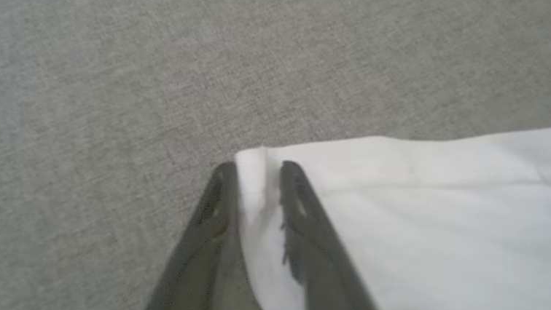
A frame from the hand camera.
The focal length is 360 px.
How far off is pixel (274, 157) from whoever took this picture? 10.6 centimetres
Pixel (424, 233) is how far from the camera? 10.3 centimetres
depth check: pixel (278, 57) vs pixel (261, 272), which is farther pixel (278, 57)
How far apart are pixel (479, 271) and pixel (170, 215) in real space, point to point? 8.7 centimetres
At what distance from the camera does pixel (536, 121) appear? 12.4 centimetres
